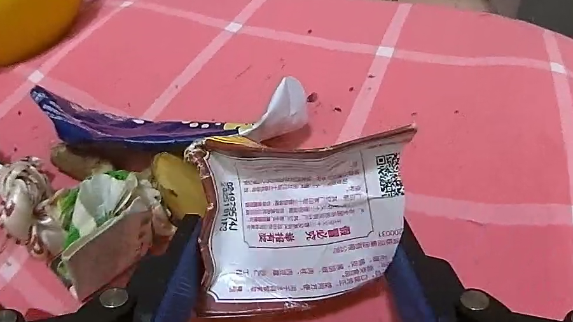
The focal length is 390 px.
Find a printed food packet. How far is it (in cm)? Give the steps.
Pixel: (297, 229)
Endpoints: (202, 229), (403, 215)
Size in pixels = sqrt((403 - 202)^2 + (229 - 215)^2) = 201 px
Physical size ≈ 5.7 cm
Distance = focal length * physical size / size in pixels = 390 * 5.7 / 201 = 11.1 cm
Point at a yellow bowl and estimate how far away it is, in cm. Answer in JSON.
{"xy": [11, 16], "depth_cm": 21.7}
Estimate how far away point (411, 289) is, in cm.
8.6
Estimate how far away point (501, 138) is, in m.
0.155
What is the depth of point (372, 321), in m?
0.109
